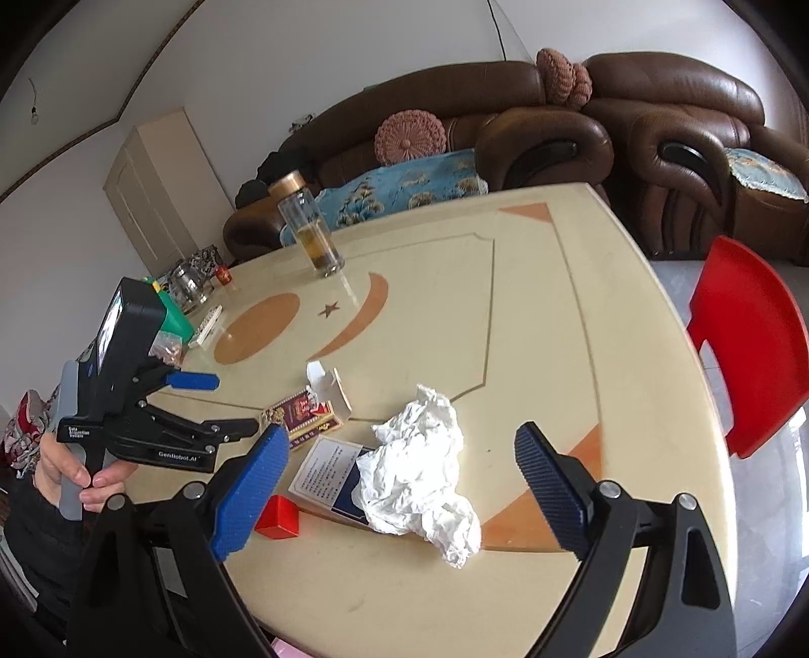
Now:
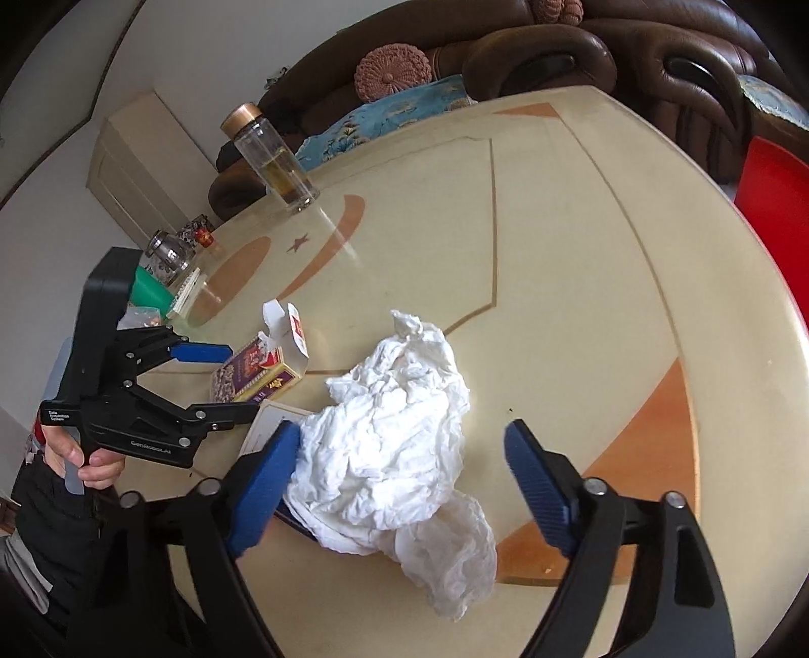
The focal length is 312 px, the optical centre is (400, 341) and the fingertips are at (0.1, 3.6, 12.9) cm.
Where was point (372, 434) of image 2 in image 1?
[407, 460]
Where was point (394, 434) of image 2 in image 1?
[419, 460]
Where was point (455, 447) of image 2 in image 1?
[454, 469]
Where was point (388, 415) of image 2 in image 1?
[415, 450]
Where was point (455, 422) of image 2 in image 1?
[455, 455]
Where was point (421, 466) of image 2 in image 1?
[435, 479]
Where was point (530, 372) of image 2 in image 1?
[502, 428]
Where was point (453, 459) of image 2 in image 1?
[452, 476]
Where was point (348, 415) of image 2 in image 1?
[393, 450]
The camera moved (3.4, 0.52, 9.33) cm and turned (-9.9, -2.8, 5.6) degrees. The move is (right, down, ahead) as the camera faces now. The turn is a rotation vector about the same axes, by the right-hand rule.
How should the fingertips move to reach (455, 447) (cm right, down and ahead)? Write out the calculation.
Match in image 1: (454, 469)
Lens distortion: too large to triangulate
Estimated depth ≈ 12.2 cm
Right of the camera ≈ 2.3 cm
Down from the camera ≈ 4.4 cm
From the fingertips = (right, down, depth) − fingertips = (2.3, 4.4, 12.2) − (0.1, 3.6, 12.9) = (2.2, 0.8, -0.7) cm
Between the fingers? maybe
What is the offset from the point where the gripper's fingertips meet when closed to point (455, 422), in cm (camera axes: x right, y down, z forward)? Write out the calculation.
Match in image 1: (455, 455)
Lens distortion: too large to triangulate
Estimated depth ≈ 13.1 cm
Right of the camera = (x − centre x) × depth ÷ focal length = (455 − 400) × 13.1 ÷ 312 = 2.3 cm
Down from the camera = (y − centre y) × depth ÷ focal length = (422 − 341) × 13.1 ÷ 312 = 3.4 cm
From the fingertips = (right, down, depth) − fingertips = (2.3, 3.4, 13.1) − (0.1, 3.6, 12.9) = (2.2, -0.2, 0.2) cm
Between the fingers? maybe
